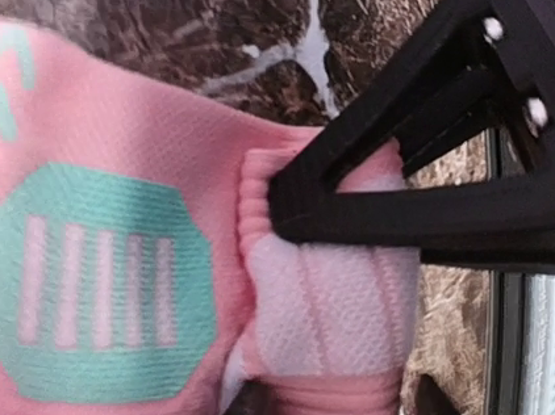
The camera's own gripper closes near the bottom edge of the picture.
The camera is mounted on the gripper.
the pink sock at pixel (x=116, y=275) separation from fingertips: 0.056m
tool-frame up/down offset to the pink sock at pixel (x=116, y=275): up by 0.030m
